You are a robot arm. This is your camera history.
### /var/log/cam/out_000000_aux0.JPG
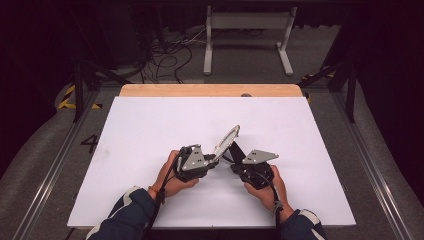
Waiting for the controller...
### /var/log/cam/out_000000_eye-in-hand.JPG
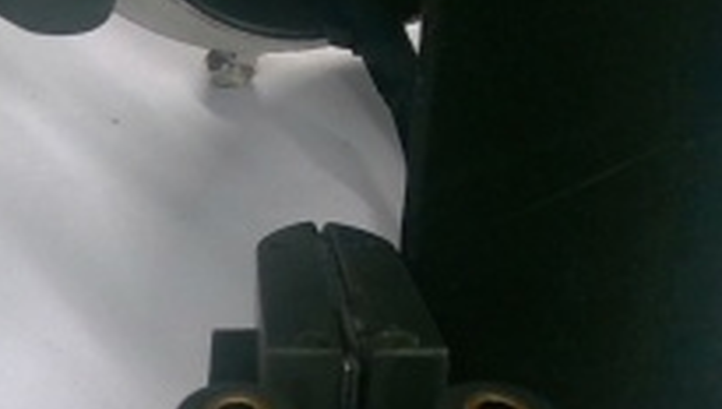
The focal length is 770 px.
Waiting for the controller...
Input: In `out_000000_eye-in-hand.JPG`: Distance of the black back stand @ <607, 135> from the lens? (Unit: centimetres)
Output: 9.2 cm.
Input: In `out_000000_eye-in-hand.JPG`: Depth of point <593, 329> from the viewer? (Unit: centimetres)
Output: 9.5 cm.
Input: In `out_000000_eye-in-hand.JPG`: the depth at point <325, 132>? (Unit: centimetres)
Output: 17.5 cm.
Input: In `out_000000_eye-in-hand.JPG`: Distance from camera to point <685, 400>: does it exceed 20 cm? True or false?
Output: False.
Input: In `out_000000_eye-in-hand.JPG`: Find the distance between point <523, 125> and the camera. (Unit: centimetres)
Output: 8.9 cm.
